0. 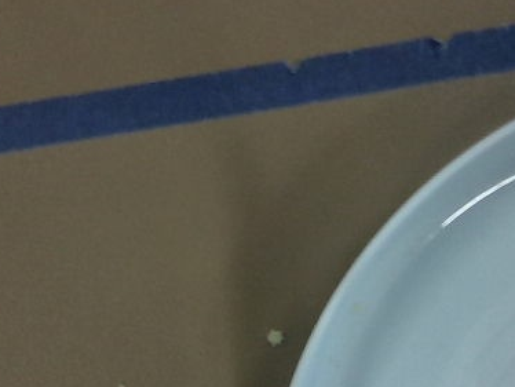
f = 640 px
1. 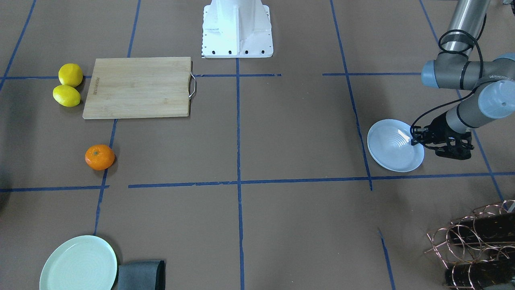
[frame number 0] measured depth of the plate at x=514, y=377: 14.3 cm
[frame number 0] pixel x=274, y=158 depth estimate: 14.0 cm
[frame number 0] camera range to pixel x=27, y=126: 13.7 cm
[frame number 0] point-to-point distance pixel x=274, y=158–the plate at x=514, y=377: 7.4 cm
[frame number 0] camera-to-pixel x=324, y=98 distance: 14.0 cm
